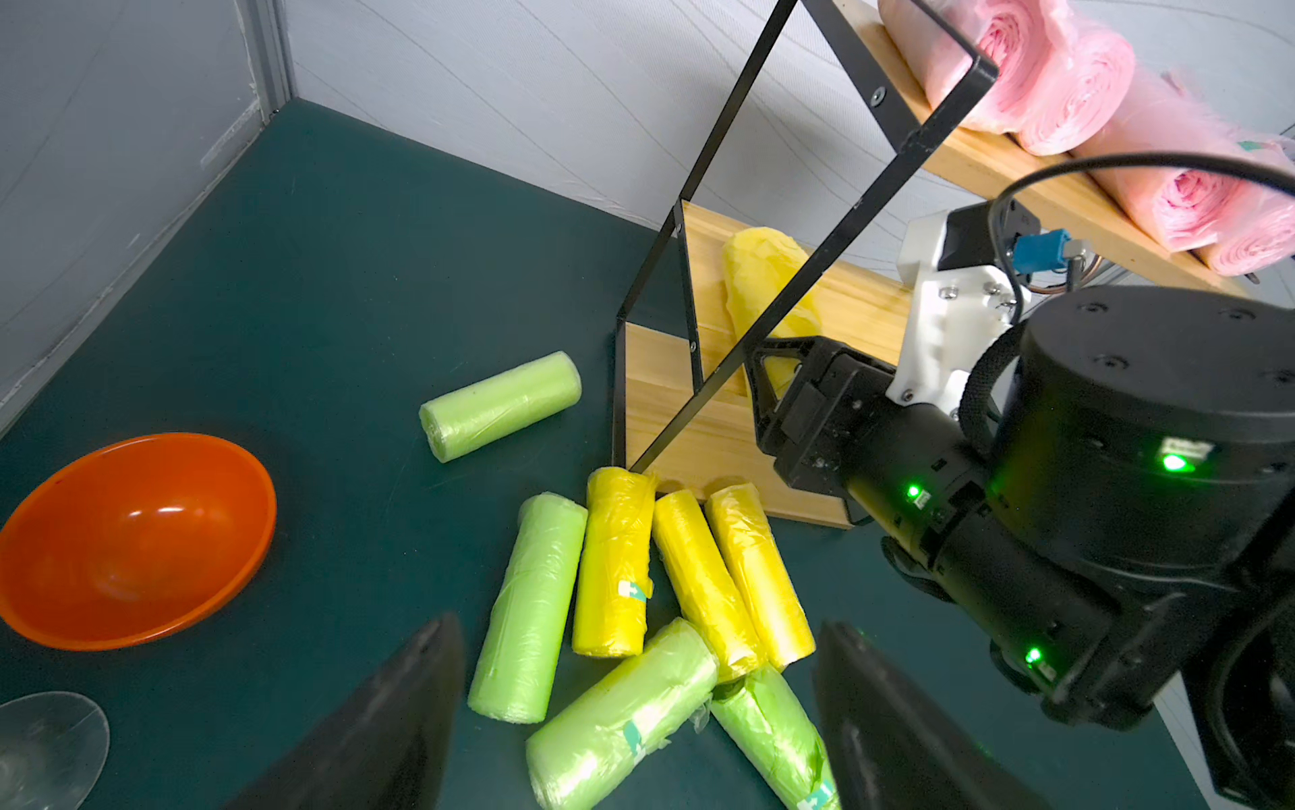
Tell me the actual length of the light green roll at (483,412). 13.8 cm
